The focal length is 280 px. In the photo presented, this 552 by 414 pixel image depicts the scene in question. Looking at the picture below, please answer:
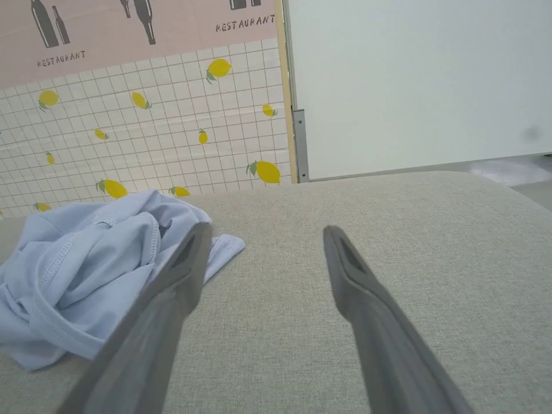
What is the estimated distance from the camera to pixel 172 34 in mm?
807

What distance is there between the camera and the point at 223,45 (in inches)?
32.35

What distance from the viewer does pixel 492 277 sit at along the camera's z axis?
0.271 meters

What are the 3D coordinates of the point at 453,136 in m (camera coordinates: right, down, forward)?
(0.680, -0.270, 1.118)

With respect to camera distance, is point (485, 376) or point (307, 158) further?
point (307, 158)

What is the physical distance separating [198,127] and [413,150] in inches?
32.54

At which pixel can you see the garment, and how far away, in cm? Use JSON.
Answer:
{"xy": [78, 270], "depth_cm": 23.4}

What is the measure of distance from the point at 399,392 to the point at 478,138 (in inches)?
52.64

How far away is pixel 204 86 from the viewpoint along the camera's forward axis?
87.4cm

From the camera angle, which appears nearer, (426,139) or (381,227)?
(381,227)

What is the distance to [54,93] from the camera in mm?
871

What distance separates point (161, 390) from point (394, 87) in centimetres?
116.6

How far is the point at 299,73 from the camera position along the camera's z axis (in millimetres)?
1004

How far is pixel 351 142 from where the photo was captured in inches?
44.38

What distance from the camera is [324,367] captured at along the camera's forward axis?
0.209m

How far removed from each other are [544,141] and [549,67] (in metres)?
0.278

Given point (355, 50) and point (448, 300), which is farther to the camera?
point (355, 50)

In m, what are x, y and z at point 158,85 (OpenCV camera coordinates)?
(-0.370, -0.386, 0.870)
